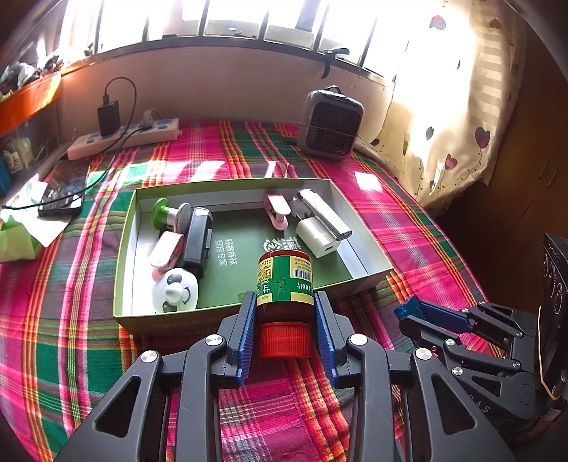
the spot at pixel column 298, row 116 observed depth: 20.4 in
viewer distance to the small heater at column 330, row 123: 14.2 in
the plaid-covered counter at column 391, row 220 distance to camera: 12.7 in
